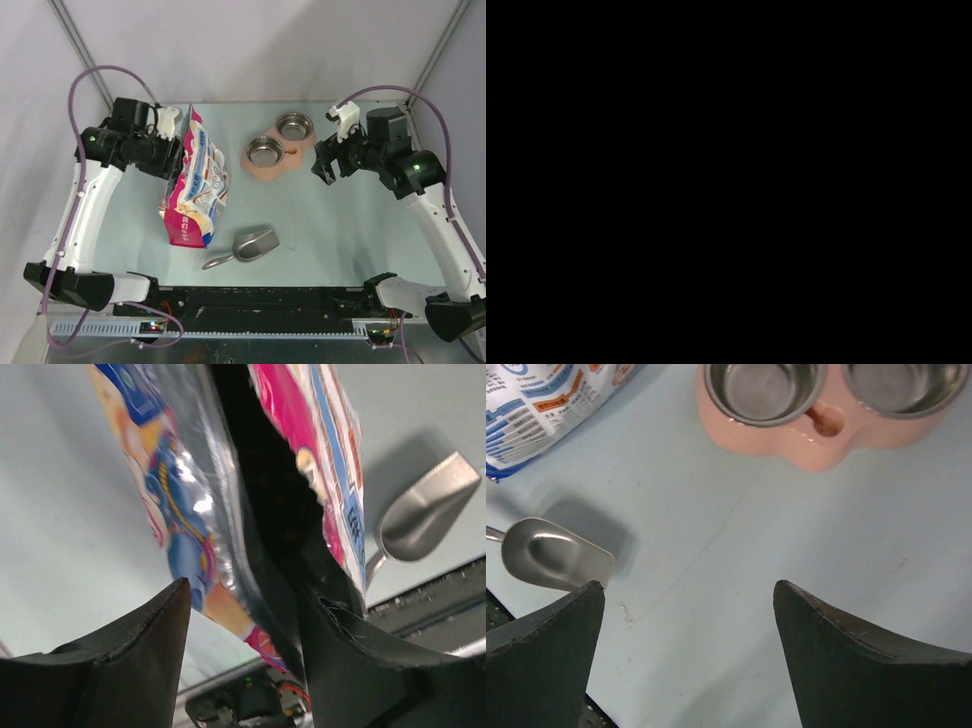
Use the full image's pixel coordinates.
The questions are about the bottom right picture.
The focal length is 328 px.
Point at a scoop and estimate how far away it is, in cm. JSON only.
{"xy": [554, 557], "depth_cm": 42.3}
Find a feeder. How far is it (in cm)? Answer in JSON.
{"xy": [819, 439], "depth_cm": 35.5}
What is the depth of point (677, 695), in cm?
41.0
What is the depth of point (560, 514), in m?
0.43
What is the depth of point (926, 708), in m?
0.06
